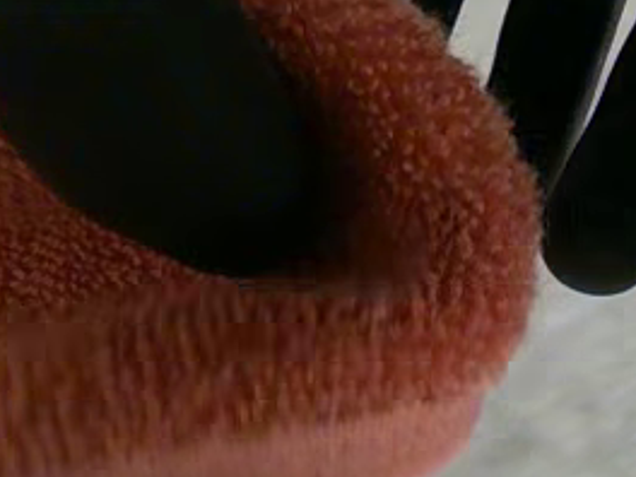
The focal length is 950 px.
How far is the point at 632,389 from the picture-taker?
0.573m

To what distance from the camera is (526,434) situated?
22.50 inches

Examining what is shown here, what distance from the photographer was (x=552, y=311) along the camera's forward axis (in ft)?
1.962

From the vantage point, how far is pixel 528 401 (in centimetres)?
57.9

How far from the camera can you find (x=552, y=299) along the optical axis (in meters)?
0.601

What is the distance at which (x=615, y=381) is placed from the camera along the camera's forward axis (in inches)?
22.68

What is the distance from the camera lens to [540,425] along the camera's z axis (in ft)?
1.877

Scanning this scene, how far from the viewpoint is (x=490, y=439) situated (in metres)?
0.573

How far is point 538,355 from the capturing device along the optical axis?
1.929ft
